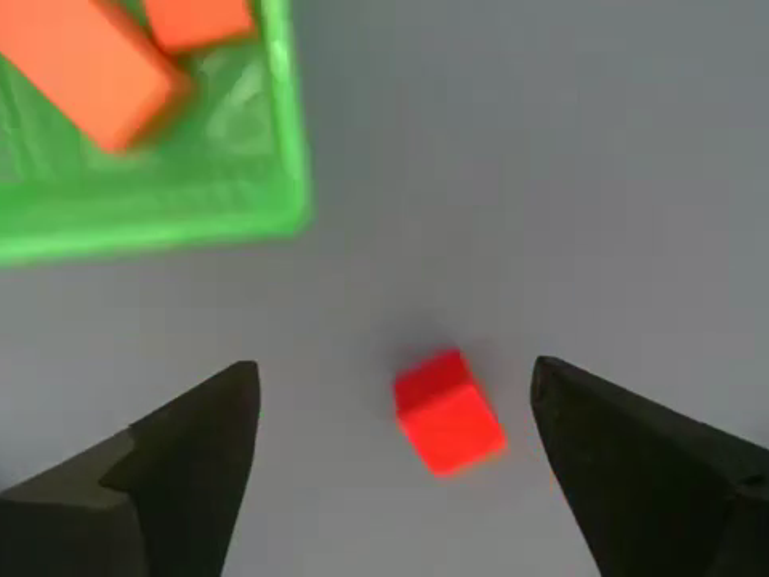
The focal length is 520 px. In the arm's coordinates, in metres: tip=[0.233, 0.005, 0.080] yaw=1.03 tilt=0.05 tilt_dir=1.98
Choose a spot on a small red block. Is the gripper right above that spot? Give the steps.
Small red block: at (444, 411)
Where the gripper would land: (369, 267)
Error right in the picture ≈ 0.026 m
Error up in the picture ≈ -0.046 m
Picture right, in the arm's axes = (cos(yaw), sin(yaw)) = (cos(1.03), sin(1.03)) = (0.515, 0.857)
Picture up, in the arm's axes = (-sin(yaw), cos(yaw)) = (-0.857, 0.515)
Move = error right × picture right + error up × picture up = 0.026 × (0.515, 0.857) + (-0.046) × (-0.857, 0.515) = (0.053, -0.001) m
Goal = tip + move = (0.233, 0.005) + (0.053, -0.001) = (0.286, 0.004) m
Length of the move = √(0.053² + (-0.001)²) = 0.053 m
Lined up (within 0.02 m)? 0.053 ≥ 0.02, so no
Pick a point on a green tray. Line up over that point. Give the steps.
Green tray: at (74, 226)
Where the gripper would land: (369, 267)
Error right in the picture ≈ -0.085 m
Error up in the picture ≈ 0.026 m
Picture right, in the arm's axes = (cos(yaw), sin(yaw)) = (cos(1.03), sin(1.03)) = (0.515, 0.857)
Picture up, in the arm's axes = (-sin(yaw), cos(yaw)) = (-0.857, 0.515)
Move = error right × picture right + error up × picture up = -0.085 × (0.515, 0.857) + 0.026 × (-0.857, 0.515) = (-0.066, -0.059) m
Goal = tip + move = (0.233, 0.005) + (-0.066, -0.059) = (0.167, -0.054) m
Length of the move = √((-0.066)² + (-0.059)²) = 0.089 m
Lined up already (within 0.02 m)? 0.089 ≥ 0.02, so no
